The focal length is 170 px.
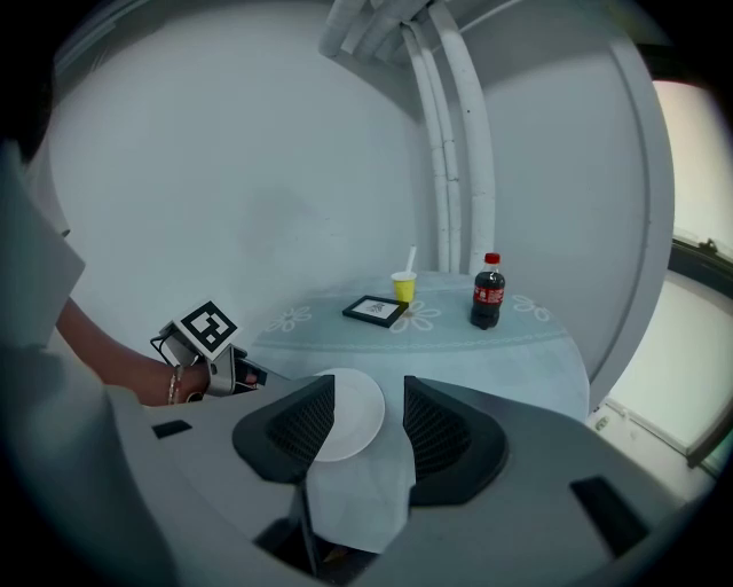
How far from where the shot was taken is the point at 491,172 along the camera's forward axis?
43.9cm

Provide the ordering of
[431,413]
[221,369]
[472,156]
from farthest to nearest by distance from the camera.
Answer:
1. [472,156]
2. [221,369]
3. [431,413]

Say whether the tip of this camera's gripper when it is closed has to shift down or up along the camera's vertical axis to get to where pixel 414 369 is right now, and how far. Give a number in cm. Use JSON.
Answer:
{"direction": "down", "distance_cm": 7.7}

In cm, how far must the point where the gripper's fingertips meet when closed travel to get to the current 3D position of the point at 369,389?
17.0

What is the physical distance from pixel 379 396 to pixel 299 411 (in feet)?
0.662

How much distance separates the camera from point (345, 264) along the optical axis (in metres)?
0.866

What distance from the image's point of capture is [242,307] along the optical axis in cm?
70.2

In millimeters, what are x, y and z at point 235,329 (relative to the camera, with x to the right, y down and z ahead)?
(-166, 44, 183)

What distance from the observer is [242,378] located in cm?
18.2

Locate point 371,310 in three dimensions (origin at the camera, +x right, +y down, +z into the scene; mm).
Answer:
(9, 43, 475)

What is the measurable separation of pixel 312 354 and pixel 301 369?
0.147 feet

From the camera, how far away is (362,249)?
0.881 metres

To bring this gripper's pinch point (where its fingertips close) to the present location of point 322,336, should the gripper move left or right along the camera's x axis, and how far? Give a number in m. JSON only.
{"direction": "left", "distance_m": 0.106}

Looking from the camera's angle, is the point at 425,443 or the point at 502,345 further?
the point at 502,345

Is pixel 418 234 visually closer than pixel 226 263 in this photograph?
No

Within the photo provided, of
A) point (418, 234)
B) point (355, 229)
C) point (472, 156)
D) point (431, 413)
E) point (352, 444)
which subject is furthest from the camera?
point (418, 234)

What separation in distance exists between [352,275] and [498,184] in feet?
2.524

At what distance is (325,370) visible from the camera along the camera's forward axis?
0.296m

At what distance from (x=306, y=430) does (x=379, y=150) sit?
106.7 cm

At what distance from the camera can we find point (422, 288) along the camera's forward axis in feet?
1.893

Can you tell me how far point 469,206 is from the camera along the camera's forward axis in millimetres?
563

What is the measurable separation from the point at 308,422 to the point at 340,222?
0.836 metres

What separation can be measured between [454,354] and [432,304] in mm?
199

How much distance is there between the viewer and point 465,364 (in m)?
0.267

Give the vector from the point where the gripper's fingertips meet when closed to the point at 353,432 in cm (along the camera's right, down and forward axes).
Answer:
(-1.2, 12.4, 8.1)

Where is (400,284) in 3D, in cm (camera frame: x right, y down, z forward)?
(9.0, -2.7, 48.1)

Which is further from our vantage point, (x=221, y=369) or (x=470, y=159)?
(x=470, y=159)
